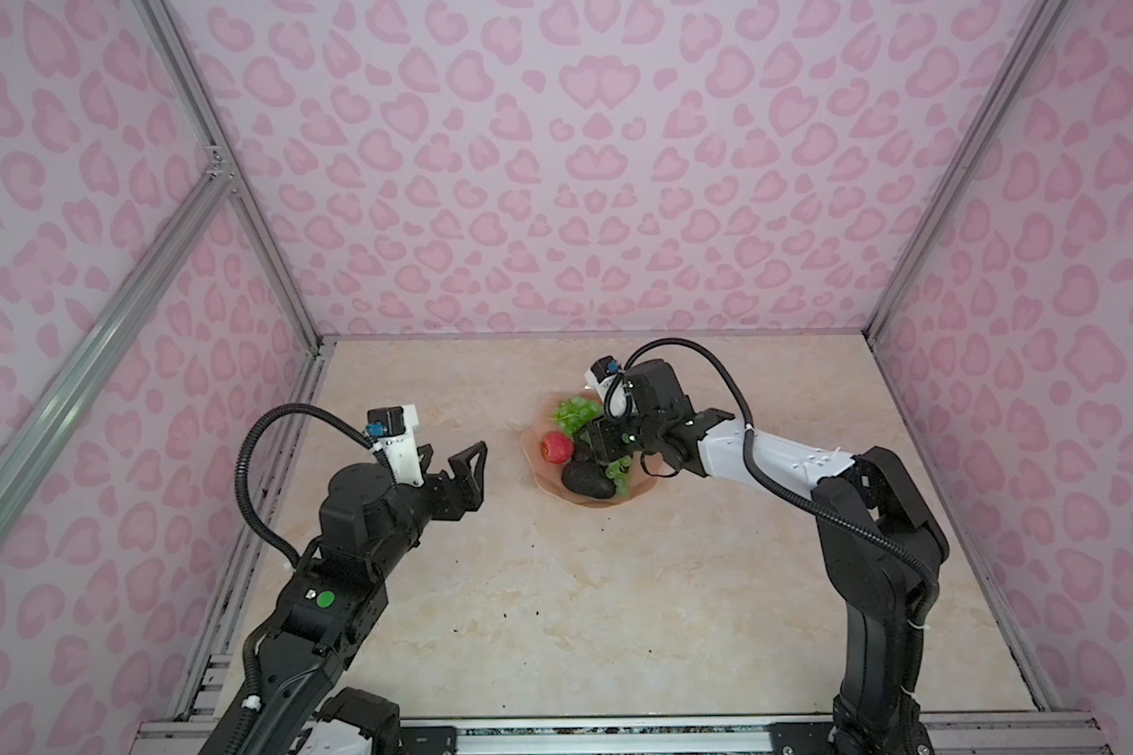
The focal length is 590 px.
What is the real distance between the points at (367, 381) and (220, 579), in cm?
42.2
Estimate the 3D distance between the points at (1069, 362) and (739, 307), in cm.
54.1
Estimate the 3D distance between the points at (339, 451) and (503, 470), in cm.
29.9
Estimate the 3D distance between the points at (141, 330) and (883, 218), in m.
1.180
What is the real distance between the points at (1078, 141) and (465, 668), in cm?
109.3
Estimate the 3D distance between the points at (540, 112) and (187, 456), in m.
0.756
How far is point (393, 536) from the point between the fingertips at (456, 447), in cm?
19.0
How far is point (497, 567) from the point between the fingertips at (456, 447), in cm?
26.8
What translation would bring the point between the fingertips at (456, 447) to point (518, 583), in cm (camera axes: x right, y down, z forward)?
6.8, 22.5, 15.1
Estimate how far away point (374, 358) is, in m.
1.213
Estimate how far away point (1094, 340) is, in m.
0.767
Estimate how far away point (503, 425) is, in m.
1.093
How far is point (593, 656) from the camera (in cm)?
83.4
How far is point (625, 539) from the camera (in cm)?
94.1
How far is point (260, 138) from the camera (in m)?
0.943
